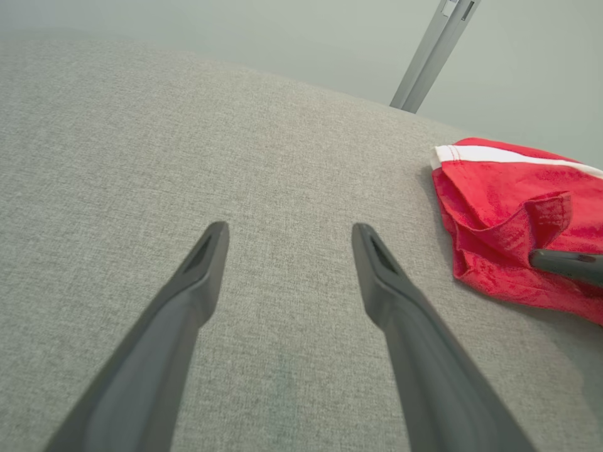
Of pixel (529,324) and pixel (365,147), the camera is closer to pixel (529,324).
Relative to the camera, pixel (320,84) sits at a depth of 68.9 cm.
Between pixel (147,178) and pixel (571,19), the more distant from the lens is pixel (571,19).
